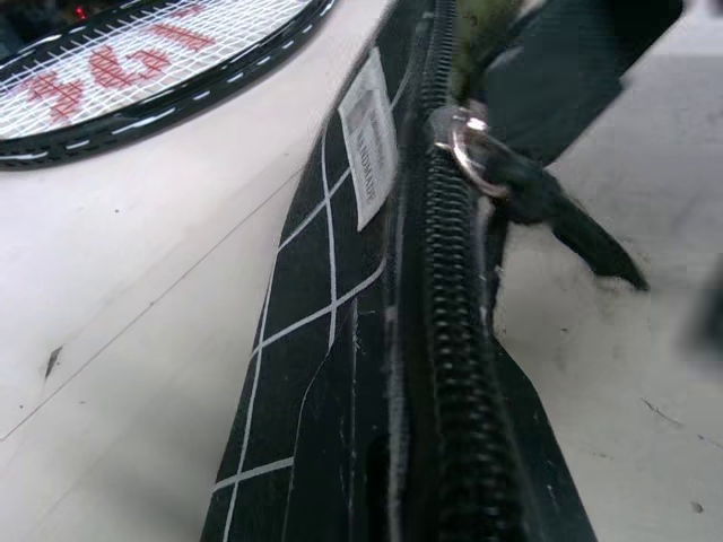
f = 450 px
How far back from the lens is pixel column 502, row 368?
About 6.2 cm
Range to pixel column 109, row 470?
About 13.8 cm
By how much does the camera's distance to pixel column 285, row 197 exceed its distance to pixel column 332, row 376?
About 14.5 cm
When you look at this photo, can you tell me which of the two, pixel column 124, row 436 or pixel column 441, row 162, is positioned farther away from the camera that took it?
Pixel column 124, row 436
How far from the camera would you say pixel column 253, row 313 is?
About 17.1 cm
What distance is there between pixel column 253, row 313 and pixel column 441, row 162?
About 12.1 cm
